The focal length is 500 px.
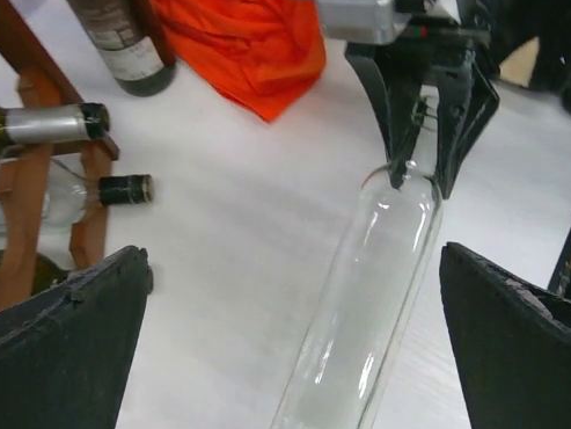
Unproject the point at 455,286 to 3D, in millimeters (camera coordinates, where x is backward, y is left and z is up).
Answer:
(-133, -45, -19)

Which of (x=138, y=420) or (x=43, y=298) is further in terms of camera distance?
(x=138, y=420)

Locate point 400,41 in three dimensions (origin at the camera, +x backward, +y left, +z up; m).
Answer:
(-0.283, -0.066, 0.100)

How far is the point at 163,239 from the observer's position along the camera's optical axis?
0.500 meters

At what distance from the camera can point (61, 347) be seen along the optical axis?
95 millimetres

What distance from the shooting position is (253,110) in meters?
0.539

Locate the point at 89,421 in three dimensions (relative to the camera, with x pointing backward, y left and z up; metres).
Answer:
(-0.108, 0.041, -0.043)

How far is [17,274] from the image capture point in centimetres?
35.3

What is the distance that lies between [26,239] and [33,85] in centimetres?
13.0

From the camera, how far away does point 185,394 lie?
43.5 centimetres

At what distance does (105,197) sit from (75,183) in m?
0.034

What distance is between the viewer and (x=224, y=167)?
20.77 inches

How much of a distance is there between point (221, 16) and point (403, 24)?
356mm

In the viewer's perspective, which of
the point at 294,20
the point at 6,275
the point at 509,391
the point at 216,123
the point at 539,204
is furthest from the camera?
the point at 216,123

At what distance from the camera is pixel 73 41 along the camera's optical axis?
2.078 ft

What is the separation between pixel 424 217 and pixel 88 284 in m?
0.277

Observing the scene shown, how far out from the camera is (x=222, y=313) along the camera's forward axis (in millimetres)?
462

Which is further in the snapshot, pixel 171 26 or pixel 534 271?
pixel 171 26

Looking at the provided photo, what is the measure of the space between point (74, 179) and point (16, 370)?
1.444 feet

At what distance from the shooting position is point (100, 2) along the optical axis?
0.456 metres

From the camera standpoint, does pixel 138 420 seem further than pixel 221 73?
No

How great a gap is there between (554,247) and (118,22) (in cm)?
46.2

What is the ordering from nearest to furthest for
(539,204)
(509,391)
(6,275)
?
(509,391) < (6,275) < (539,204)
